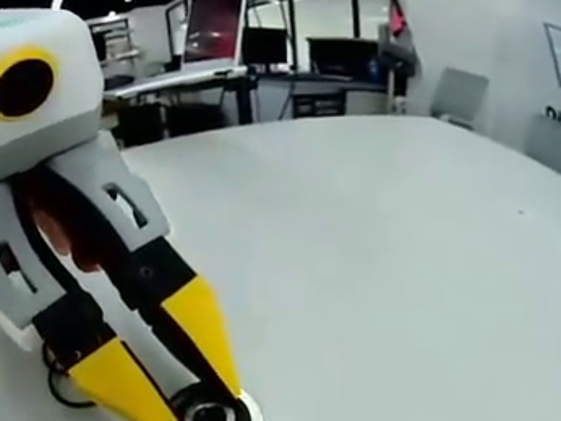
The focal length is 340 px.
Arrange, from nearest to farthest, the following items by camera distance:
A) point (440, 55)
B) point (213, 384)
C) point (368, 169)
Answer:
point (213, 384)
point (368, 169)
point (440, 55)

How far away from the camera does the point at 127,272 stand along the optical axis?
113mm

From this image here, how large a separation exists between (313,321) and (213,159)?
0.318 meters

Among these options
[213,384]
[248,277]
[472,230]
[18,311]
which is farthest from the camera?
[472,230]

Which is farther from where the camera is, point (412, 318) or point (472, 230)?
point (472, 230)

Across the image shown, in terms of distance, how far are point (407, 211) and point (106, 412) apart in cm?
30.6

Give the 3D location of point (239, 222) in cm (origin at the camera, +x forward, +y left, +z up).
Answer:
(28.7, 3.4, -1.0)

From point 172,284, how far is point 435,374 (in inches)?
5.44

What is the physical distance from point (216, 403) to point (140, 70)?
18.226 feet

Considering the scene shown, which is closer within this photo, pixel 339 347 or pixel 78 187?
pixel 78 187

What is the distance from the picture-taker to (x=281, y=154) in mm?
478

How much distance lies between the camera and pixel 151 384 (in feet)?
0.307

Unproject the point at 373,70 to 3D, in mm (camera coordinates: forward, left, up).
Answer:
(2367, -718, 1072)

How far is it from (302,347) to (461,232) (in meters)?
0.219

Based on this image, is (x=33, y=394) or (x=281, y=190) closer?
(x=33, y=394)

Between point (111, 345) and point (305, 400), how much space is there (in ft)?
0.296

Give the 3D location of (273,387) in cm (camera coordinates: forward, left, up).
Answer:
(14.2, 0.1, -8.0)

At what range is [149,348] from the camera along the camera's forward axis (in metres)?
0.157

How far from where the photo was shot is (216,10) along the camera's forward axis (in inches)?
26.81

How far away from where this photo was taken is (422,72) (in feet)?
7.063

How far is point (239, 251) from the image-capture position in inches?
9.65

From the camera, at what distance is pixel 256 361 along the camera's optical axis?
0.509 feet

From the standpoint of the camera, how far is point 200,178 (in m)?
0.386
